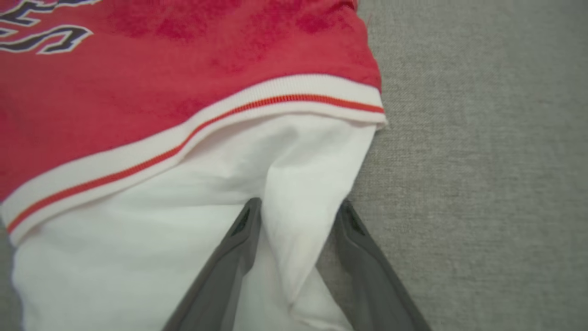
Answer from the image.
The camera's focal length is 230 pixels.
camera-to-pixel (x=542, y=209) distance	0.07 metres
